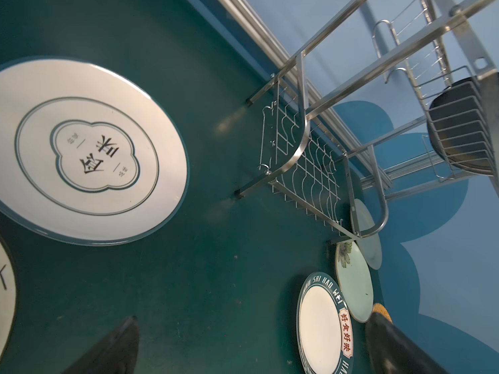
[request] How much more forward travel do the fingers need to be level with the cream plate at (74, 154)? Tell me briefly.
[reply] 6.3 inches more.
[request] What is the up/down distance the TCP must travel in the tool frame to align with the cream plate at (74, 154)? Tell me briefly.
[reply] Should be 0.6 inches up.
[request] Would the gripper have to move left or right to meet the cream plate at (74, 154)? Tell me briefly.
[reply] That's left.
